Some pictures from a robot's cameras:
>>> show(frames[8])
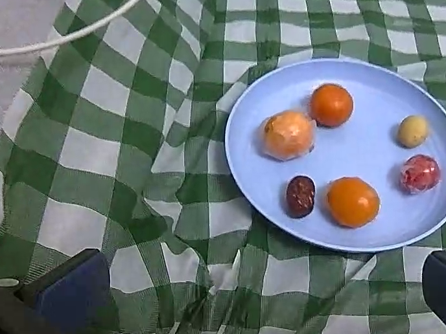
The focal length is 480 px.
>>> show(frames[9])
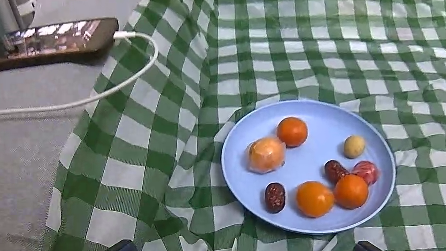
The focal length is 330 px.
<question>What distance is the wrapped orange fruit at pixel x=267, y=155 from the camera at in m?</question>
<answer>0.361 m</answer>
